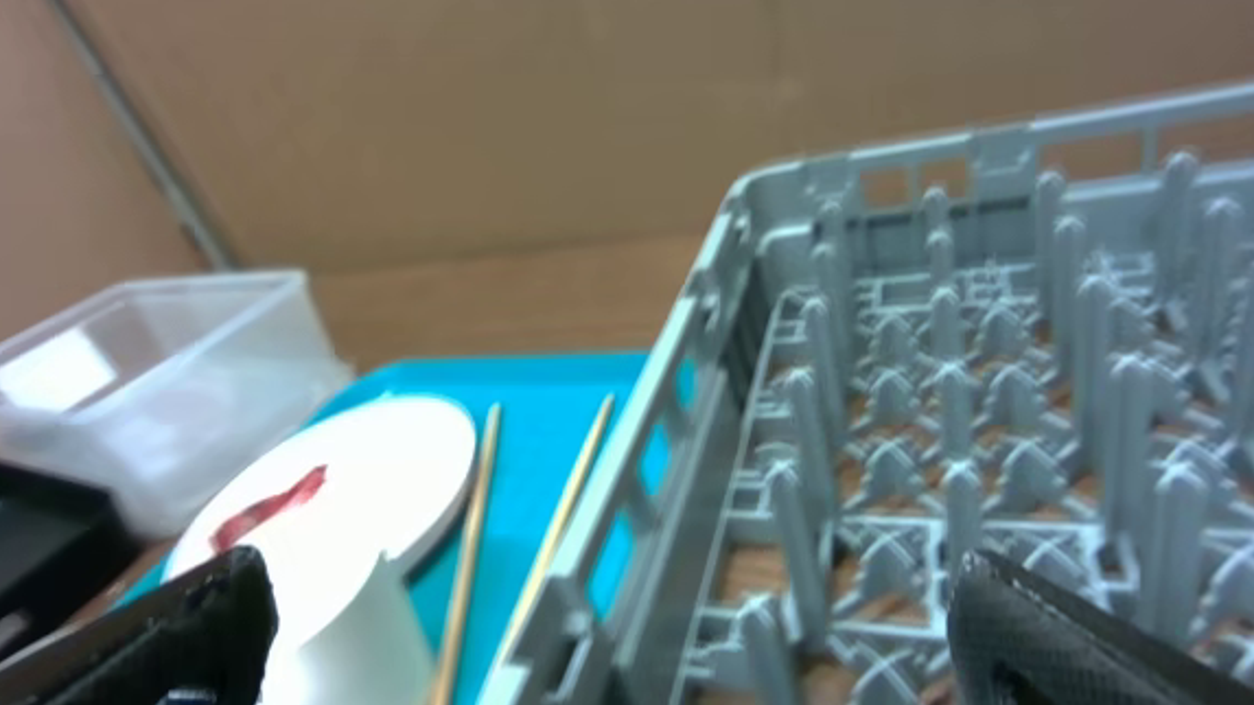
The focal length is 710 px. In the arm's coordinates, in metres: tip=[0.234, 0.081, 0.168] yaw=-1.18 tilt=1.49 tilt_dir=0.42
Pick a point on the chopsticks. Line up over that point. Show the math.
Chopsticks: at (469, 541)
Going straight down, the gripper lands: below the picture
Gap right in the picture: about -0.129 m
Gap up in the picture: about 0.201 m
Picture right, in the arm's axes = (cos(yaw), sin(yaw)) = (cos(-1.18), sin(-1.18)) = (0.381, -0.925)
Picture up, in the arm's axes = (-sin(yaw), cos(yaw)) = (0.925, 0.381)
Move = gap right * picture right + gap up * picture up = -0.129 * (0.381, -0.925) + 0.201 * (0.925, 0.381) = (0.137, 0.196) m
Goal = tip + move = (0.234, 0.081) + (0.137, 0.196) = (0.371, 0.277) m
Distance to move = sqrt(0.137^2 + 0.196^2) = 0.239 m
Lined up before the move (within 0.02 m)? 0.239 >= 0.02, so no
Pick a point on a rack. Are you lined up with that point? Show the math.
Rack: at (966, 417)
Going straight down, the gripper lands: below the picture
Gap right in the picture: about 0.099 m
Gap up in the picture: about 0.137 m
Picture right, in the arm's axes = (cos(yaw), sin(yaw)) = (cos(-1.18), sin(-1.18)) = (0.381, -0.925)
Picture up, in the arm's axes = (-sin(yaw), cos(yaw)) = (0.925, 0.381)
Move = gap right * picture right + gap up * picture up = 0.099 * (0.381, -0.925) + 0.137 * (0.925, 0.381) = (0.164, -0.039) m
Goal = tip + move = (0.234, 0.081) + (0.164, -0.039) = (0.398, 0.042) m
Distance to move = sqrt(0.164^2 + (-0.039)^2) = 0.169 m
Lined up (within 0.02 m)? 0.169 >= 0.02, so no
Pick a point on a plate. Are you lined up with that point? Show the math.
Plate: at (342, 491)
Going straight down, the gripper lands: below the picture
Gap right in the picture: about -0.219 m
Gap up in the picture: about 0.258 m
Picture right, in the arm's axes = (cos(yaw), sin(yaw)) = (cos(-1.18), sin(-1.18)) = (0.381, -0.925)
Picture up, in the arm's axes = (-sin(yaw), cos(yaw)) = (0.925, 0.381)
Move = gap right * picture right + gap up * picture up = -0.219 * (0.381, -0.925) + 0.258 * (0.925, 0.381) = (0.155, 0.301) m
Goal = tip + move = (0.234, 0.081) + (0.155, 0.301) = (0.389, 0.382) m
Distance to move = sqrt(0.155^2 + 0.301^2) = 0.339 m
Lined up (within 0.02 m)? 0.339 >= 0.02, so no
